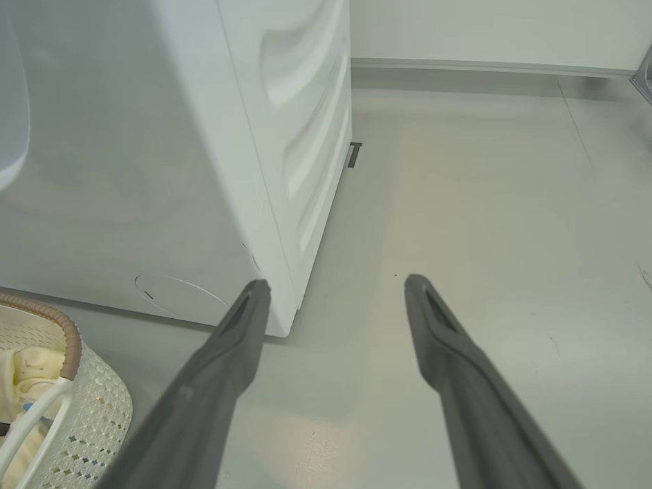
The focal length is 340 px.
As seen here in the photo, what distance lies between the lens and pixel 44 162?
0.727ft

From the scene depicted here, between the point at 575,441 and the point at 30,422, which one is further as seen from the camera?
the point at 575,441

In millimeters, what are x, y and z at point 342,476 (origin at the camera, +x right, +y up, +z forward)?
(15, -214, 316)

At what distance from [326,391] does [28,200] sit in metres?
0.313

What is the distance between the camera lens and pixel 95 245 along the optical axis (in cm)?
29.5

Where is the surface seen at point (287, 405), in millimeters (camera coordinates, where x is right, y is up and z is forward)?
(-40, -168, 361)

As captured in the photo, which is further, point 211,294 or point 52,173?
point 211,294

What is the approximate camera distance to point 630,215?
49.1cm

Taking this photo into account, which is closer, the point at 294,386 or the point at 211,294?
the point at 211,294

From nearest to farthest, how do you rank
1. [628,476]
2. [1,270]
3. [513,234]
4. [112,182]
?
[112,182] < [628,476] < [1,270] < [513,234]

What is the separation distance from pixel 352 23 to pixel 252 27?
1.839 feet

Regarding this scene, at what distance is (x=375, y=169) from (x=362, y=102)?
0.238 m

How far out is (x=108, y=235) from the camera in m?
0.278

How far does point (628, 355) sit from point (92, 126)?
1.735 feet

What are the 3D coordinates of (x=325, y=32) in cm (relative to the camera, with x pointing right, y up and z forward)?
(-0.1, 22.9, 36.8)

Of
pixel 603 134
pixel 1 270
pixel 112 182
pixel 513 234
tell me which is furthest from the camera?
pixel 603 134

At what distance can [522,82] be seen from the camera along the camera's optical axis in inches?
30.06

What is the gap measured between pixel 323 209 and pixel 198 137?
0.292 metres

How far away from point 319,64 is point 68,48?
25.1 cm

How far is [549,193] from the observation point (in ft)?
1.748

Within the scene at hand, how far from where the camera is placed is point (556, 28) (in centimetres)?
61.1

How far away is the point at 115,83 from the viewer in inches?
6.33

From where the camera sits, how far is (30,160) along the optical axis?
0.731 feet
